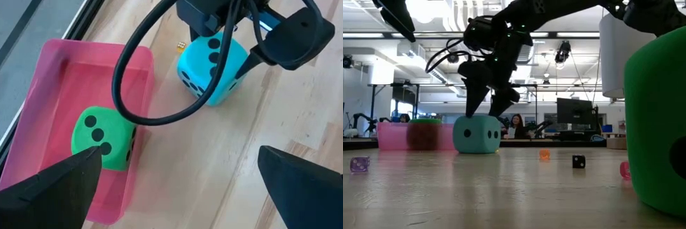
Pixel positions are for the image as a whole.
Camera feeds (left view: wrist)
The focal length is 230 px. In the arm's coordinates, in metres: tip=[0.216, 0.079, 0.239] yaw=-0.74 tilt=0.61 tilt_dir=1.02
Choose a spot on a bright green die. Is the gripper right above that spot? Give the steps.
Bright green die: at (103, 138)
Spot straight below the gripper: (190, 167)
Offset right in the picture ≈ -0.112 m
Offset up in the picture ≈ 0.036 m
Picture right, in the arm's axes = (cos(yaw), sin(yaw)) = (cos(-0.74), sin(-0.74)) = (0.738, -0.674)
Picture up, in the arm's axes = (-sin(yaw), cos(yaw)) = (0.674, 0.738)
Move = offset right × picture right + offset up × picture up = -0.112 × (0.738, -0.674) + 0.036 × (0.674, 0.738) = (-0.058, 0.102) m
New position = tip + move = (0.216, 0.079) + (-0.058, 0.102) = (0.158, 0.181) m
Distance to move = √((-0.058)² + 0.102²) = 0.117 m
Lined up (within 0.02 m)? 0.117 ≥ 0.02, so no
